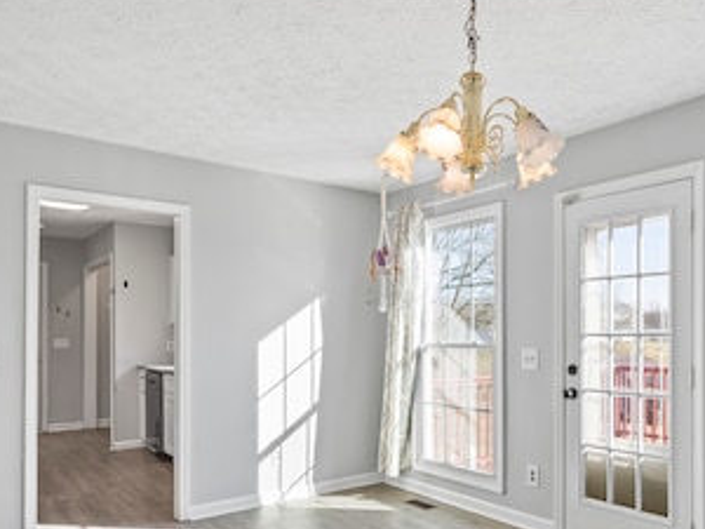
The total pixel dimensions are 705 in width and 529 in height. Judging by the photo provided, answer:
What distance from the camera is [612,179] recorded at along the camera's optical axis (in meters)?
3.74

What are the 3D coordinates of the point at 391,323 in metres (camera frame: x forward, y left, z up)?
(5.35, -0.34, -0.49)

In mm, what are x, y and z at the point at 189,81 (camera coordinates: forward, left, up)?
(3508, 752, 863)

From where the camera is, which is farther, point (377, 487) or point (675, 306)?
point (377, 487)

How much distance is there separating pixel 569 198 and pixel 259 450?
285cm

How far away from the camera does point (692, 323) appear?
10.5ft

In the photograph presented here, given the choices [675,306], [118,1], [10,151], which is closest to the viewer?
[118,1]

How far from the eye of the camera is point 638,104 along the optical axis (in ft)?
11.3

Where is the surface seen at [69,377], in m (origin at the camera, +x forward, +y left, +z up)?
(8.96, 3.48, -1.48)

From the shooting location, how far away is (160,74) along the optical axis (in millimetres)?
3443

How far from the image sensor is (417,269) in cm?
523

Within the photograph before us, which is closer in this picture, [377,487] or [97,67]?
[97,67]

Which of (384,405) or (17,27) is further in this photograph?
(384,405)

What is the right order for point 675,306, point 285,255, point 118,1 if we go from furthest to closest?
point 285,255 > point 675,306 > point 118,1

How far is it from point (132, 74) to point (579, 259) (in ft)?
8.43

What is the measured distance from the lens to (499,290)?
175 inches

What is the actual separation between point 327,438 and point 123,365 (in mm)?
3397

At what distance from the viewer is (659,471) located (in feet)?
10.9

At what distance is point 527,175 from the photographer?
203 centimetres

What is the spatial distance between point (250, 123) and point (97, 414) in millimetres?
6209

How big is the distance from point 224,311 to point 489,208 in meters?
2.01

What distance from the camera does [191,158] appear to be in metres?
4.90

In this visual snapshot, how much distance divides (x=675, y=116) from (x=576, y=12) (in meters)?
1.21
